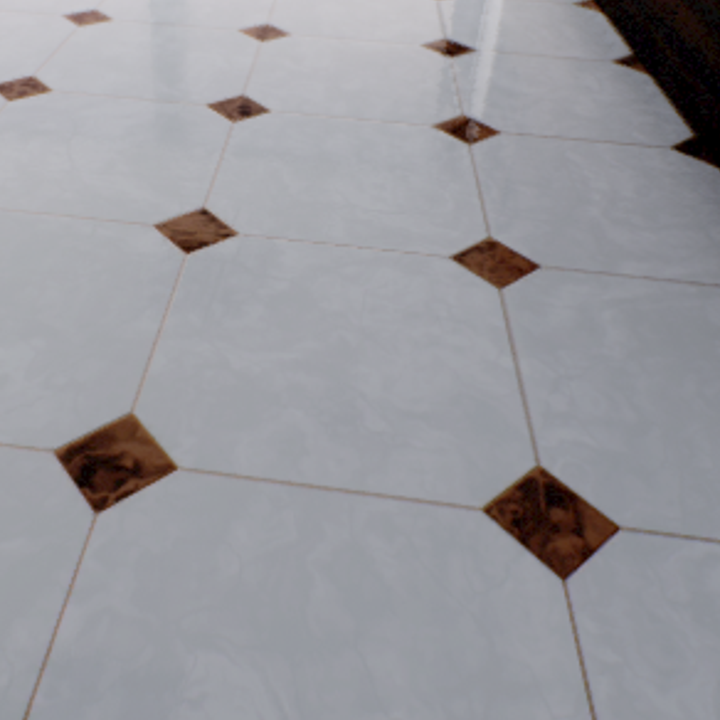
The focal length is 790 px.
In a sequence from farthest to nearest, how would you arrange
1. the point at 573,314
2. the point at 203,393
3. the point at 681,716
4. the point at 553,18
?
the point at 553,18, the point at 573,314, the point at 203,393, the point at 681,716

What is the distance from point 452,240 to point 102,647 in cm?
129

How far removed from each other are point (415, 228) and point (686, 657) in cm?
113

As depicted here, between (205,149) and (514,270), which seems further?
(205,149)

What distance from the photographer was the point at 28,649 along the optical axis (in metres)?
1.14

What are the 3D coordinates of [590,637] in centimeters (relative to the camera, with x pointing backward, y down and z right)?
(-130, 39, 32)

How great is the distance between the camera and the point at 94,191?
203 centimetres

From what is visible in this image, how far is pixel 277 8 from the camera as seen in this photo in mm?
3294

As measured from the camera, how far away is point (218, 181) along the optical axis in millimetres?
2139

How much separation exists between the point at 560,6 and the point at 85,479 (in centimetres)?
330

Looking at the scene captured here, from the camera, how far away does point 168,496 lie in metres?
1.36

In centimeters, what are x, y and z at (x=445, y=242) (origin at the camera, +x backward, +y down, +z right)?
(-204, -31, 21)

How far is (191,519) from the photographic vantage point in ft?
4.38

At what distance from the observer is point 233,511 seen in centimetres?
136

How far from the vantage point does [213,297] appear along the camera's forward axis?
176 cm

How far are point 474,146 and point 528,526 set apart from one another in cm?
140

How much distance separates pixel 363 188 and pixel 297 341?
2.26 ft

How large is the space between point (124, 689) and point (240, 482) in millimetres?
381

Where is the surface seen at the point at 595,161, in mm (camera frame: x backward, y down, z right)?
(-2472, -624, 710)

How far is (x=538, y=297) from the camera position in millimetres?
1915

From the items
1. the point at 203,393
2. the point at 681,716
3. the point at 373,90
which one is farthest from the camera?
the point at 373,90

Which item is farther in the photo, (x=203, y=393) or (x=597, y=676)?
(x=203, y=393)

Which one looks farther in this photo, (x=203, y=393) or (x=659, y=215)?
(x=659, y=215)
